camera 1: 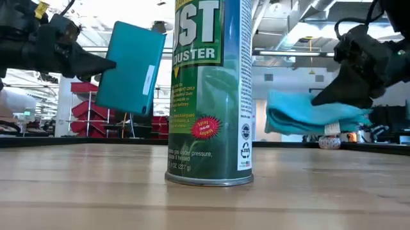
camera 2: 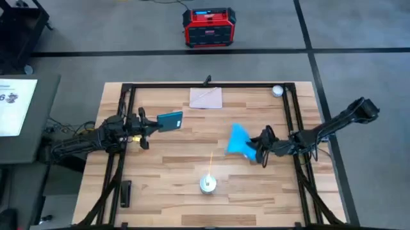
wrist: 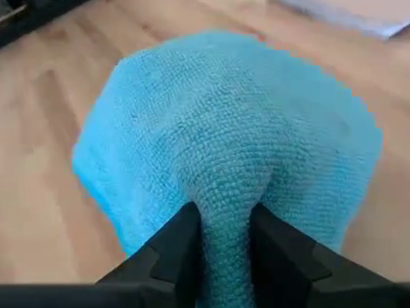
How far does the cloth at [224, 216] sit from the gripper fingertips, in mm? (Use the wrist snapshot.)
15
